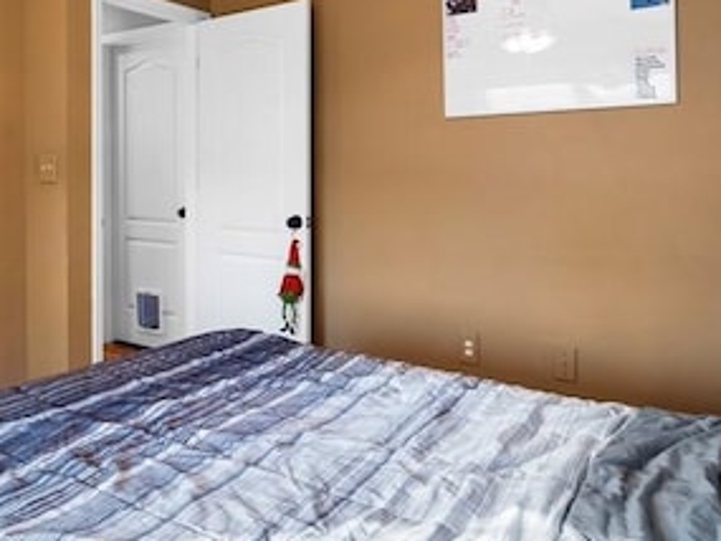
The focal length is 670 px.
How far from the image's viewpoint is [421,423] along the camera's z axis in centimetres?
162

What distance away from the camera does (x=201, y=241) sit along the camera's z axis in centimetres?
360

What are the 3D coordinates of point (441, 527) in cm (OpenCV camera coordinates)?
(11, 40, 117)

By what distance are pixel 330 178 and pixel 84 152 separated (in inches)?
49.1

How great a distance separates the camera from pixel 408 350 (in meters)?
3.38

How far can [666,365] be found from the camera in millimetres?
2941

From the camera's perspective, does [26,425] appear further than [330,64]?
No

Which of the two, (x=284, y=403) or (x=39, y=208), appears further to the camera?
(x=39, y=208)

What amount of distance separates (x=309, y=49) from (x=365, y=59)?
0.28 meters

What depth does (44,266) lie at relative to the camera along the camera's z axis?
300 centimetres

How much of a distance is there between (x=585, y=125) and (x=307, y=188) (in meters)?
1.24

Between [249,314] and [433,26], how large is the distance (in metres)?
1.68

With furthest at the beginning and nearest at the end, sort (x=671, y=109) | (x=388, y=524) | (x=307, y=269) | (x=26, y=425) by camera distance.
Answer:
(x=307, y=269), (x=671, y=109), (x=26, y=425), (x=388, y=524)

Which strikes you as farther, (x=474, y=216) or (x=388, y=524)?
(x=474, y=216)

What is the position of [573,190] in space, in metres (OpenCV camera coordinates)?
(0.84, -0.35, 2.98)

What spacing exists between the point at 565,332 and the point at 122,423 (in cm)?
210

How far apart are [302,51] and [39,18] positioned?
1.29 meters

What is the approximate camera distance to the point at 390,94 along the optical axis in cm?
326

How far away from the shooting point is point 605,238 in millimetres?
2964

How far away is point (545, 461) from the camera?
1454 mm

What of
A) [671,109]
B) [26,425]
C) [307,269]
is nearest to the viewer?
[26,425]

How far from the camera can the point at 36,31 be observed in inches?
113

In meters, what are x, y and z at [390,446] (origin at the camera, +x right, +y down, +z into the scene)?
(0.04, 0.35, 1.48)
